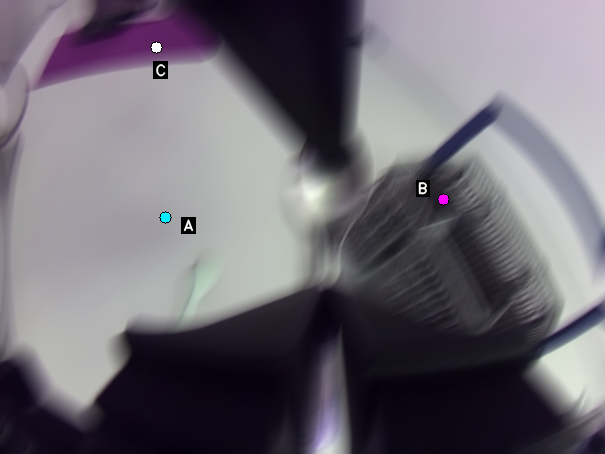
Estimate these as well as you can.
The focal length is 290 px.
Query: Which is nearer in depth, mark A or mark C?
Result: mark A
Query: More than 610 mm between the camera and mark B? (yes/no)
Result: no
